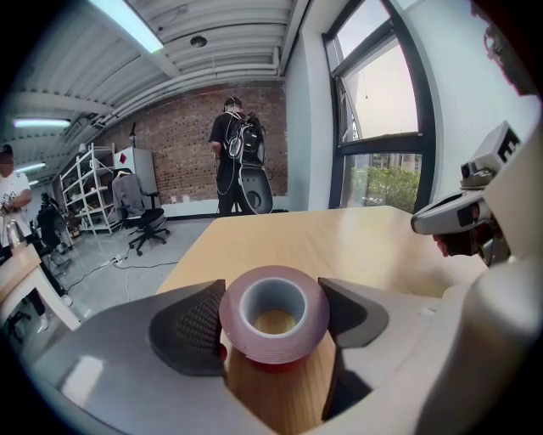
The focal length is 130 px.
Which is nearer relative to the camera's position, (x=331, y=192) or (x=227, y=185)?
(x=227, y=185)

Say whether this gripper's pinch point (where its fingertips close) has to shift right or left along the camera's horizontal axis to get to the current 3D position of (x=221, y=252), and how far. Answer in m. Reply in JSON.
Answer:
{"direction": "left", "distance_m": 0.093}

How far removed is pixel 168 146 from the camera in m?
1.91

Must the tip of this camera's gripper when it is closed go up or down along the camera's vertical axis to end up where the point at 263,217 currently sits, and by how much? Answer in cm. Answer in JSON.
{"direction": "up", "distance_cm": 5.4}

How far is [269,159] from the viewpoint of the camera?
7.326 ft

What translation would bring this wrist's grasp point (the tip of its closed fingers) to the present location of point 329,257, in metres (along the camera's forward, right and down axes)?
(0.074, 0.081, 0.008)

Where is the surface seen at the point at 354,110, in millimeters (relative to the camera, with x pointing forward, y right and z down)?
(935, 828, -1076)

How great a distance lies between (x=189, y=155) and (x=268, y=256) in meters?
2.71

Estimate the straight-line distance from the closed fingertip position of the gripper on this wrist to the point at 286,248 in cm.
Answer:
10.4

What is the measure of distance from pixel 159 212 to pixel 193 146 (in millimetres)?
1354

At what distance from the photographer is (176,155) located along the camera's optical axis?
2002mm

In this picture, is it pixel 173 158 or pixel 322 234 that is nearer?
pixel 322 234

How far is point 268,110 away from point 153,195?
2403 mm

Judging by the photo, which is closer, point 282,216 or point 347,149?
point 282,216

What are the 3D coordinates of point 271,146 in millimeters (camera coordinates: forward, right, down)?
(2151, -20, -1285)

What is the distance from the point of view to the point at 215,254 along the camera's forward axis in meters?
0.20

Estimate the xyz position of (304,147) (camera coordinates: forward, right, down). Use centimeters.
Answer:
(133.9, 36.6, -80.2)

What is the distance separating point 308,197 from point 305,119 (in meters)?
0.87

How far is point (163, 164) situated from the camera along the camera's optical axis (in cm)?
201.7

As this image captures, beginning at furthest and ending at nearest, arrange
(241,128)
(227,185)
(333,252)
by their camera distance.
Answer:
(227,185) → (241,128) → (333,252)

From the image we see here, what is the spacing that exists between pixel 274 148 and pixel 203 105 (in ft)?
5.20

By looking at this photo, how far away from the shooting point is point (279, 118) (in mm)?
1973

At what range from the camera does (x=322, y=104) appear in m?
0.99

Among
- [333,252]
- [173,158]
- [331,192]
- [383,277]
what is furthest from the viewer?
[173,158]

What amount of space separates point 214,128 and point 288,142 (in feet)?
5.04

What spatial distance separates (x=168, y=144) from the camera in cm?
189.2

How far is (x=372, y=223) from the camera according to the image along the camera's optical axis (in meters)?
0.27
